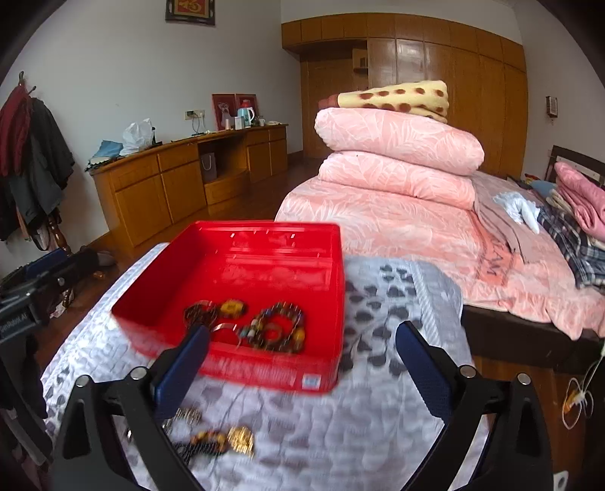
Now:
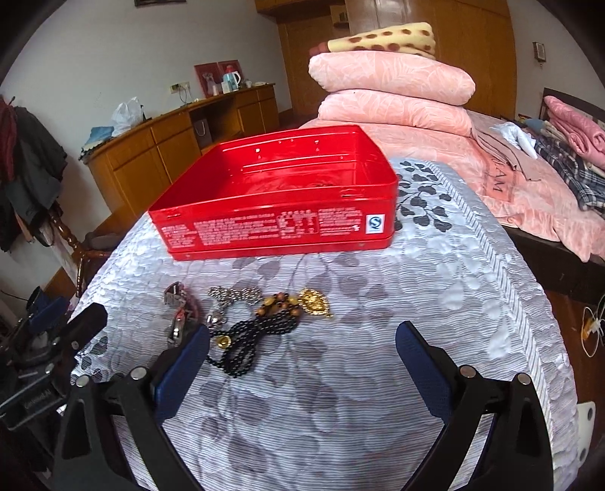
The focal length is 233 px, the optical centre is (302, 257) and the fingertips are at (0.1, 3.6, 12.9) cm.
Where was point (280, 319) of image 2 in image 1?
[210, 447]
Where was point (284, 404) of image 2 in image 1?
out of view
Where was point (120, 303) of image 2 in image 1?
[91, 375]
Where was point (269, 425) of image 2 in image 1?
out of view
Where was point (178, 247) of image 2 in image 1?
[138, 346]
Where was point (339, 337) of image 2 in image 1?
[255, 473]
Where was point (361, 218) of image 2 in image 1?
[298, 376]
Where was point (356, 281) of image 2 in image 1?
[284, 426]
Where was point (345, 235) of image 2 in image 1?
[282, 383]
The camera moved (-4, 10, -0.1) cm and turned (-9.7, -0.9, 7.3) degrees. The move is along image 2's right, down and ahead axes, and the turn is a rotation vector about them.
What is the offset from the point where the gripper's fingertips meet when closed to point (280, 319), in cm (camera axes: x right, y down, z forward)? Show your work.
In image 1: (210, 447)
Lens distortion: too large to triangulate
Depth ≈ 16.4 cm
Right of the camera = (x − centre x) × depth / focal length = (280 − 302) × 16.4 / 233 = -1.5 cm
Down from the camera = (y − centre y) × depth / focal length = (319 − 257) × 16.4 / 233 = 4.4 cm
From the fingertips = (right, down, depth) − fingertips = (-1.5, 4.4, 16.4) − (0.1, 3.6, 12.9) = (-1.6, 0.8, 3.5) cm
Is that point where the fingertips would close? no
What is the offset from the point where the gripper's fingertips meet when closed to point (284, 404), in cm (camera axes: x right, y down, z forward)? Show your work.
In image 1: out of view, so can't triangulate
Depth ≈ 12.4 cm
Right of the camera ≈ -1.1 cm
Down from the camera ≈ 9.2 cm
From the fingertips = (right, down, depth) − fingertips = (-1.1, 9.2, 12.4) − (0.1, 3.6, 12.9) = (-1.2, 5.6, -0.5) cm
Is that point where the fingertips would close? no
